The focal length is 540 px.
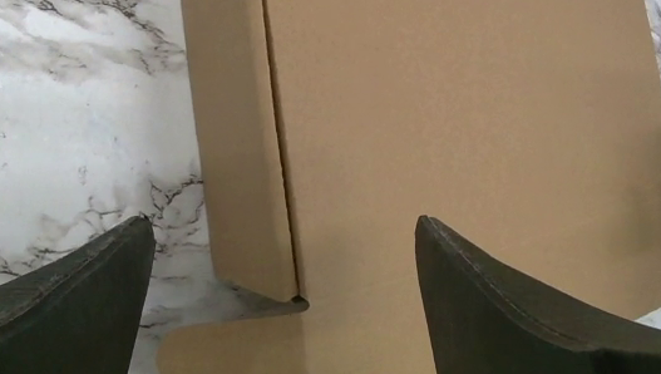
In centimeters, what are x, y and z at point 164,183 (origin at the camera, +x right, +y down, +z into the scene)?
(-6.9, -0.1, 22.4)

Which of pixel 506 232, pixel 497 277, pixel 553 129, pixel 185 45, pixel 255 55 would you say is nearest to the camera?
pixel 497 277

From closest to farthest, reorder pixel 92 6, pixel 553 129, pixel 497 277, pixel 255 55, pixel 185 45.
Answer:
pixel 497 277 < pixel 255 55 < pixel 92 6 < pixel 185 45 < pixel 553 129

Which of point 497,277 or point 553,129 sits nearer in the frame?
point 497,277

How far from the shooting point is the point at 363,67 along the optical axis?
206 mm

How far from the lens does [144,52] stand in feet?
0.713

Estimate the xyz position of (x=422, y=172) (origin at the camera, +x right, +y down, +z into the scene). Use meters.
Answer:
(0.037, -0.006, 0.223)

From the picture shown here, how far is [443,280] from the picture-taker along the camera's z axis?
0.121 meters

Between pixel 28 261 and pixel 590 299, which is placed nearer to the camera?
pixel 28 261

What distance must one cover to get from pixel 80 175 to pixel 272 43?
91mm

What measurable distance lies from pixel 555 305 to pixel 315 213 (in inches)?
4.45

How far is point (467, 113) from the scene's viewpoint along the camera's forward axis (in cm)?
23.7

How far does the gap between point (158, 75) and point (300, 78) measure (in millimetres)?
69

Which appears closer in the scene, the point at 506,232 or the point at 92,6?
the point at 92,6

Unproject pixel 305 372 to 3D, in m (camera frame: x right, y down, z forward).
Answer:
(-0.009, 0.065, 0.193)

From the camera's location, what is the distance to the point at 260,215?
0.638 ft

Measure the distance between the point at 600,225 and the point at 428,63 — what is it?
0.462 ft

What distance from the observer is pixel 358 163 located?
0.205 m

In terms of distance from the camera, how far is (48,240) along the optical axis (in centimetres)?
19.9

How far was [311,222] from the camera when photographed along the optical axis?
0.193m

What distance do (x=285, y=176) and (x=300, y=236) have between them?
22mm

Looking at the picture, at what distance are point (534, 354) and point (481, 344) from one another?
0.077 ft

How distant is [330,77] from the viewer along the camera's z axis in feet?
0.648
